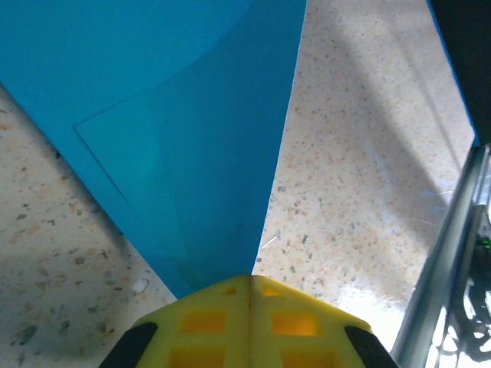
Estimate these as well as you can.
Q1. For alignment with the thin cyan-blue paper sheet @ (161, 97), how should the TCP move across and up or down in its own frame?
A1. 3.1 centimetres to the left, 5.2 centimetres up

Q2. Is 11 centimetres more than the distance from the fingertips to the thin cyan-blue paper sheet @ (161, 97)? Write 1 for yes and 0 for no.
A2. 1

